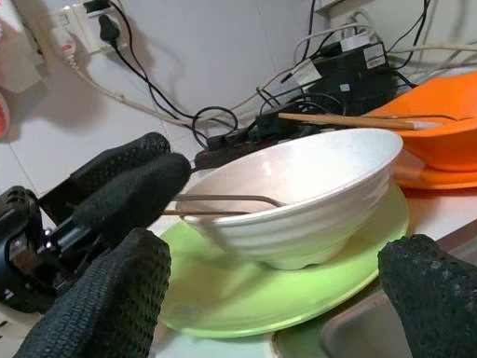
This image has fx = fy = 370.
Sharing only one half of the picture, left or right, which half would mostly leave out the white bowl near 332,176? -> left
Moving the white bowl near 332,176 which way, right or left, would make it more off-centre in the picture? -> right
